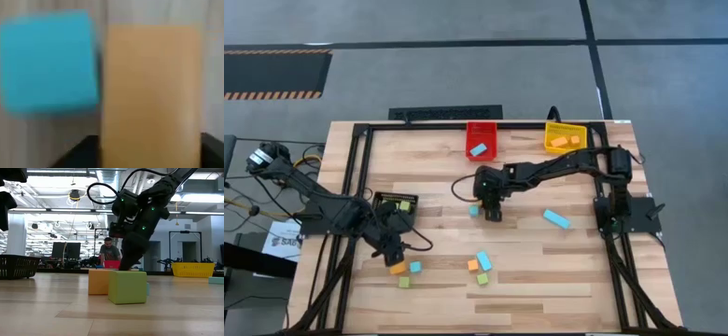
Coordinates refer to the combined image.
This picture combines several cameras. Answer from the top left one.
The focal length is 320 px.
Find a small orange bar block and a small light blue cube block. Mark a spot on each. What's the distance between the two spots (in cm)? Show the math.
Small orange bar block: pixel (152, 121), depth: about 9.2 cm
Small light blue cube block: pixel (48, 62), depth: about 9.6 cm
Difference in the image plane: about 3.5 cm
Depth difference = 9.6 - 9.2 = 0.4 cm
Total distance = sqrt(difference in the image plane^2 + depth difference^2) = sqrt(3.5^2 + 0.4^2) = 3.5 cm
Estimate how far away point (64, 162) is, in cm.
8.2
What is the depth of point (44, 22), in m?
0.098
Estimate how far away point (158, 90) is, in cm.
9.3
